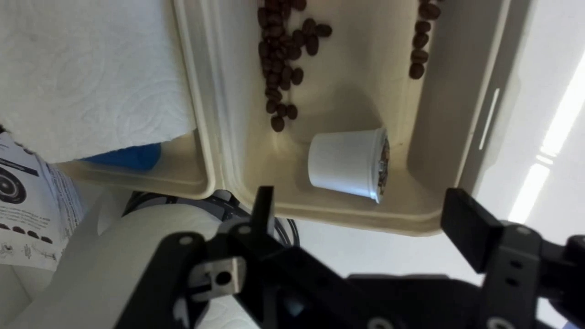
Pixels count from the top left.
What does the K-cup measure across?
50 mm.
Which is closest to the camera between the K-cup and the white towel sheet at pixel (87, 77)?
The white towel sheet.
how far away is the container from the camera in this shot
221 mm.
